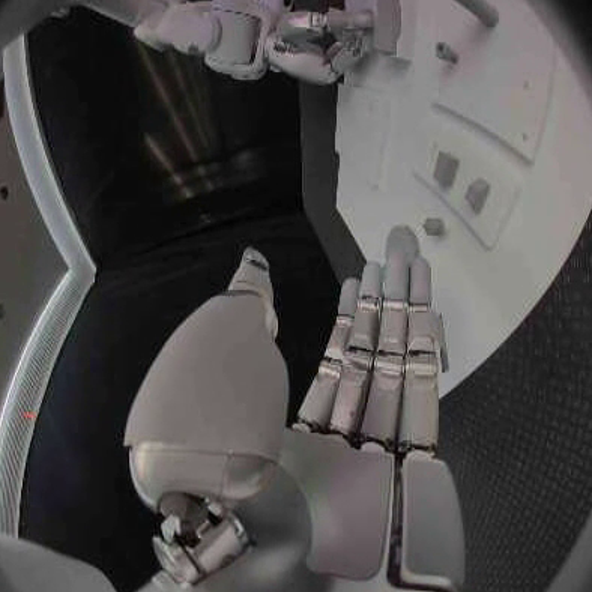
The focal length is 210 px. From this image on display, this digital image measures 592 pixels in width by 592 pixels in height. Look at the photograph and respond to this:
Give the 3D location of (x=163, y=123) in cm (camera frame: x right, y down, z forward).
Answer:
(-72.4, -79.0, 84.8)

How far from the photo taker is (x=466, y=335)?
0.160m

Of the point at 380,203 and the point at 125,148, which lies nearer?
the point at 380,203

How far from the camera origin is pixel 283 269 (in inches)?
46.06

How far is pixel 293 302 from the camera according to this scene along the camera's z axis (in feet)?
3.408

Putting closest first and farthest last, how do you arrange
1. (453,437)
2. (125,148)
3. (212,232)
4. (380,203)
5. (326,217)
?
(453,437), (380,203), (326,217), (125,148), (212,232)

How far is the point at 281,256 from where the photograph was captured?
4.050 ft

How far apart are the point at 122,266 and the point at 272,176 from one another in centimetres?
130.4

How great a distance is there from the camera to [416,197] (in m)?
0.212

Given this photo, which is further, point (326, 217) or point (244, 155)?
point (244, 155)

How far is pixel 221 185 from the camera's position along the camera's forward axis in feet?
3.968

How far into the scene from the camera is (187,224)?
1321 mm

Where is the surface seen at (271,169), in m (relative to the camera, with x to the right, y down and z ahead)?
(-0.151, -0.652, 1.211)

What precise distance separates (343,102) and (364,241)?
216mm

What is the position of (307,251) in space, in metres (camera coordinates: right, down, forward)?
(0.069, -0.220, 1.248)

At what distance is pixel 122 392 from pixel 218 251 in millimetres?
895

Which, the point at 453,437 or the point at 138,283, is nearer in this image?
the point at 453,437

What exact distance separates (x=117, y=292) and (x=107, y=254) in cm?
40.4

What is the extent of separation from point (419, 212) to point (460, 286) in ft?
0.282

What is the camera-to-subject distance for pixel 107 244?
1187 millimetres

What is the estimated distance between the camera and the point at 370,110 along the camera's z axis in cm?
25.6

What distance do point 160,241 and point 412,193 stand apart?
163.9cm

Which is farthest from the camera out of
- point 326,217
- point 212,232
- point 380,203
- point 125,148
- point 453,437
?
point 212,232
